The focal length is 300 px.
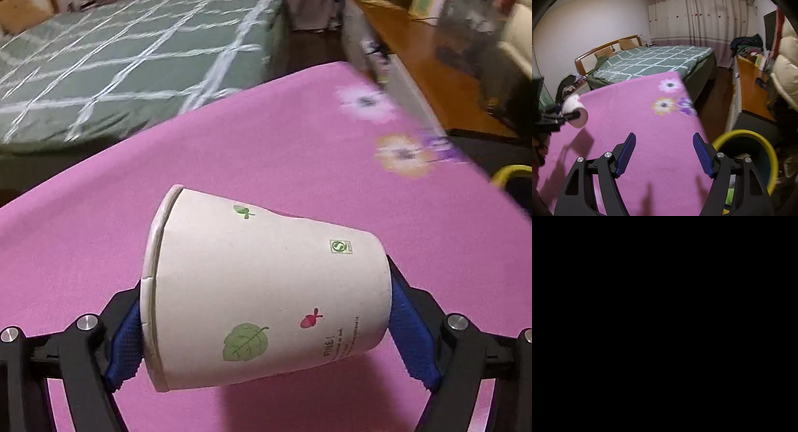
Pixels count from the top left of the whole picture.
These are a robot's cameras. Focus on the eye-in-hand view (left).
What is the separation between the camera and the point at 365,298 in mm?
96

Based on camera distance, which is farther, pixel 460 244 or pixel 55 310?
pixel 460 244

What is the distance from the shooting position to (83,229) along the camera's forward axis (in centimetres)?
21.9

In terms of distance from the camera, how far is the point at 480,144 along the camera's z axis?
1.997ft

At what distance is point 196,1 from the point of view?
135.3 centimetres

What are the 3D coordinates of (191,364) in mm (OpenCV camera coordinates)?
(-23, 48, 85)

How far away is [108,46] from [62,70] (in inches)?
9.35

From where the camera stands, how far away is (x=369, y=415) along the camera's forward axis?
5.76 inches

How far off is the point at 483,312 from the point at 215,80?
0.725m

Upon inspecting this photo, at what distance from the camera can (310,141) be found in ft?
0.922

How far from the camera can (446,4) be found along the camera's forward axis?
1.083 m

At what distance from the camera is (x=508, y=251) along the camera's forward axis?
20.7cm

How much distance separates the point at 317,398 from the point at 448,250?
0.511 ft

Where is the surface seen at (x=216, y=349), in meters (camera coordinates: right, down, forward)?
(-0.015, 0.042, 0.086)

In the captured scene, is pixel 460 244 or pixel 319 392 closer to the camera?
pixel 319 392

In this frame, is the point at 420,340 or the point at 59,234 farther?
the point at 59,234

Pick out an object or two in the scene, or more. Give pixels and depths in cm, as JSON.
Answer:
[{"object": "paper cup", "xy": [266, 292], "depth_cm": 9.1}, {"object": "pink flowered cloth", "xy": [223, 166], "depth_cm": 26.1}]

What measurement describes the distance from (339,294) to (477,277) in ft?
0.596
